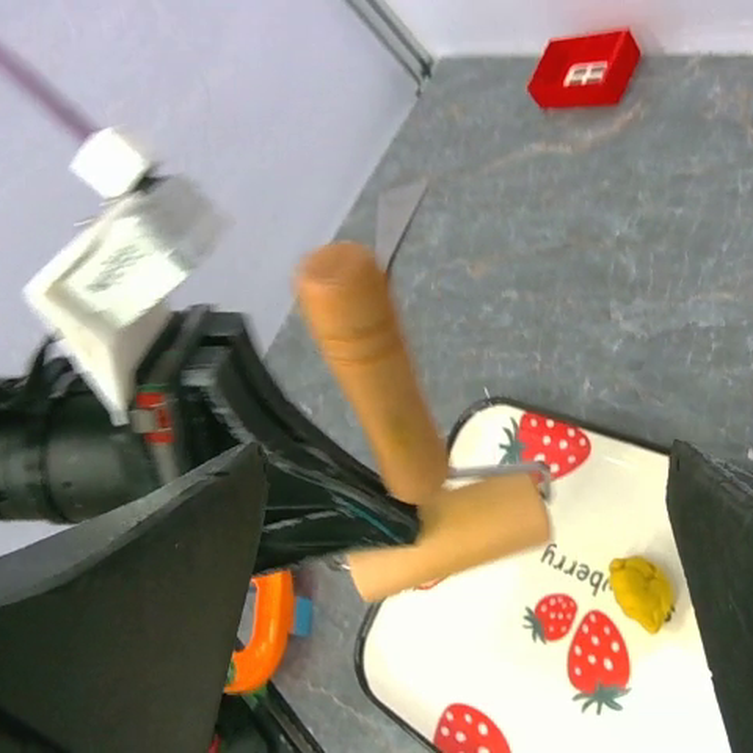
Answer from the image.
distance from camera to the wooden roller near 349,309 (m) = 0.21
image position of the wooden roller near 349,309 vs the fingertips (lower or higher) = higher
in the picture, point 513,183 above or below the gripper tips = above
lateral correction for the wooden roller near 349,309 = left
